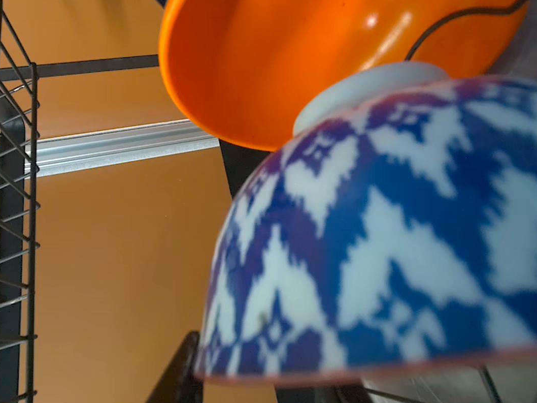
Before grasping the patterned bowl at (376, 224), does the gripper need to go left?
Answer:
no
